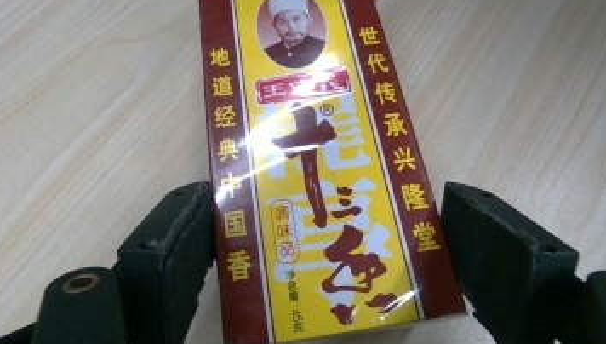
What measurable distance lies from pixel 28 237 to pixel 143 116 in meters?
0.06

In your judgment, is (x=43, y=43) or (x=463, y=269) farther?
(x=43, y=43)

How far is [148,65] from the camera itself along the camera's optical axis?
5.78 inches

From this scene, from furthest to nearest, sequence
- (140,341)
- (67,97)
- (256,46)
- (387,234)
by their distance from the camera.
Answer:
(67,97) > (256,46) > (387,234) > (140,341)

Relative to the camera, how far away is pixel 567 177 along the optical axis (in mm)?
125

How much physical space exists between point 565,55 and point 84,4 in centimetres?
19.9

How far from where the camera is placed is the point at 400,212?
0.315 ft

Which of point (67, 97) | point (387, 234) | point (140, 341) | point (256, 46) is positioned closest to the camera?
point (140, 341)

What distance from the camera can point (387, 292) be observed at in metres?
0.09

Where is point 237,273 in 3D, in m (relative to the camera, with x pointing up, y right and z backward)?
(-0.024, -0.015, -0.086)

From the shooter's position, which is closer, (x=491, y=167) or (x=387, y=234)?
(x=387, y=234)

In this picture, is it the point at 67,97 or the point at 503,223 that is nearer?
the point at 503,223

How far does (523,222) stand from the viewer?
71mm

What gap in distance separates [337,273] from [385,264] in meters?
0.01

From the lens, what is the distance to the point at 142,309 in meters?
0.06

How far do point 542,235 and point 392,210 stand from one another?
3.6 cm

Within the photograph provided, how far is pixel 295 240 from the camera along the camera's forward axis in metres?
0.09

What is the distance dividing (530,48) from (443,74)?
37 millimetres

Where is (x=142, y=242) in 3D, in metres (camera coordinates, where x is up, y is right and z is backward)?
(-0.012, -0.028, -0.063)

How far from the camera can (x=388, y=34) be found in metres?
0.15

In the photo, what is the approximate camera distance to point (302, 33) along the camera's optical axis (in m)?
0.12

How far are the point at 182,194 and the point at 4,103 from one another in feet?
0.37

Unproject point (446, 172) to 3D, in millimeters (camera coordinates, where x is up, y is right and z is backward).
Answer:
(0, 49, -127)
